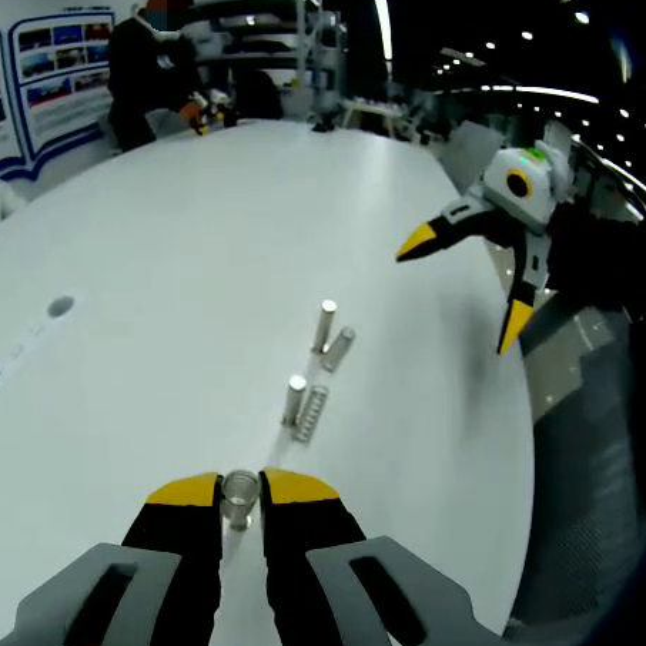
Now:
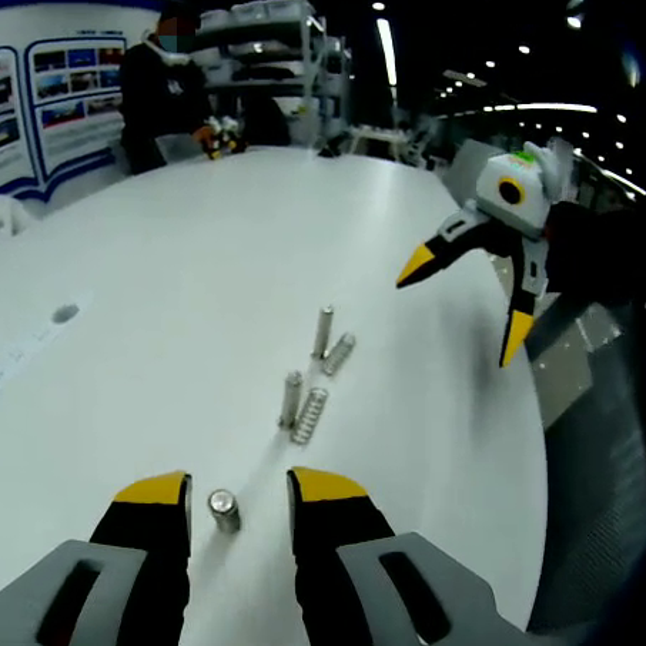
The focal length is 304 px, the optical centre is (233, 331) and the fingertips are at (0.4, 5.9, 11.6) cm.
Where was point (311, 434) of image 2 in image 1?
[312, 431]
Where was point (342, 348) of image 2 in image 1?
[341, 342]
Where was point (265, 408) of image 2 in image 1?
[267, 405]
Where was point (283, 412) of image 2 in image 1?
[285, 411]
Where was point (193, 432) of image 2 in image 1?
[197, 432]
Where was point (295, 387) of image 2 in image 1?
[299, 392]
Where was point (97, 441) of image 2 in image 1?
[103, 444]
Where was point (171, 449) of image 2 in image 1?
[177, 450]
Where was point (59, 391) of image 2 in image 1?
[60, 391]
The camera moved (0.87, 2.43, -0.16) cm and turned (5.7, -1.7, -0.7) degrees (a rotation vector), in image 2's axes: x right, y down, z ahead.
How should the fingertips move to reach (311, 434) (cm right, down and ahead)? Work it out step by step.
In image 1: (312, 431)
Lens distortion: small
Corrected for the turn = (312, 431) rotated by (-5.7, 1.7, 0.7) degrees = (324, 468)
Disparity in y = 468 − 434 = 34 px
Pixels from centre = 468 − 331 = 137 px
Depth = (focal length × move down − pixels from centre × move ahead) ÷ disparity = (304 × 2.43 − 137 × (-0.16)) ÷ 34 = (738.72 − (-21.92)) ÷ 34 = 760.64 ÷ 34 = 22.4 cm
Right of the camera ≈ 6.1 cm
Down from the camera ≈ 8.1 cm
From the fingertips = (right, down, depth) − fingertips = (6.1, 8.1, 22.4) − (0.4, 5.9, 11.6) = (5.7, 2.2, 10.8) cm
Between the fingers? no
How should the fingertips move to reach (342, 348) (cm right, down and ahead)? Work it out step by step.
In image 1: (341, 342)
Lens distortion: small
Corrected for the turn = (341, 342) rotated by (-5.7, 1.7, 0.7) degrees = (352, 374)
Disparity in y = 374 − 348 = 26 px
Pixels from centre = 374 − 331 = 43 px
Depth = (focal length × move down − pixels from centre × move ahead) ÷ disparity = (304 × 2.43 − 43 × (-0.16)) ÷ 26 = (738.72 − (-6.88)) ÷ 26 = 745.6 ÷ 26 = 28.7 cm
Right of the camera ≈ 10.9 cm
Down from the camera ≈ 1.7 cm
From the fingertips = (right, down, depth) − fingertips = (10.9, 1.7, 28.7) − (0.4, 5.9, 11.6) = (10.5, -4.2, 17.1) cm
Between the fingers? no
